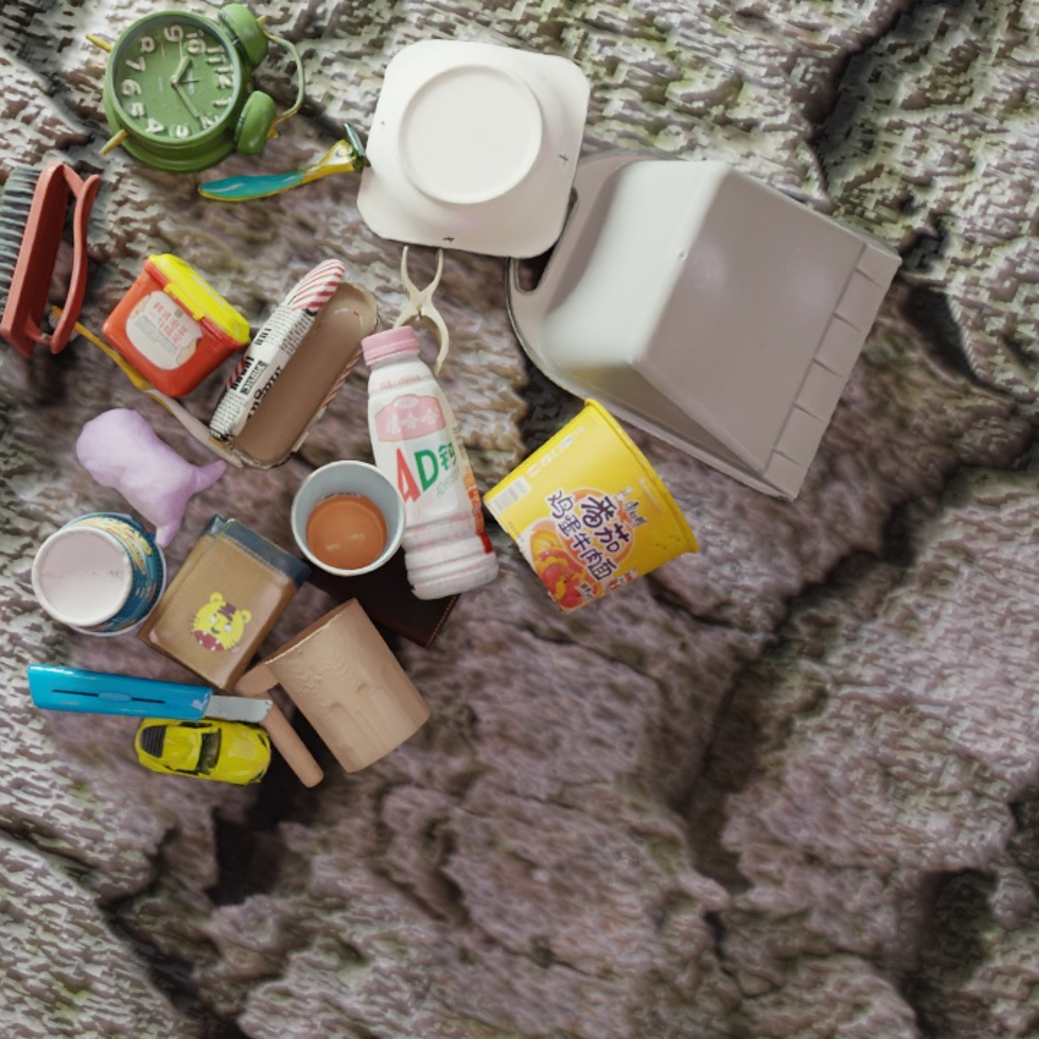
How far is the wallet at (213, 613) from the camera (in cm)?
99.6
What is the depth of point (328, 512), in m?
0.92
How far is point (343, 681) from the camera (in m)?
0.95
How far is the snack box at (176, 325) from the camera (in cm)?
99.2
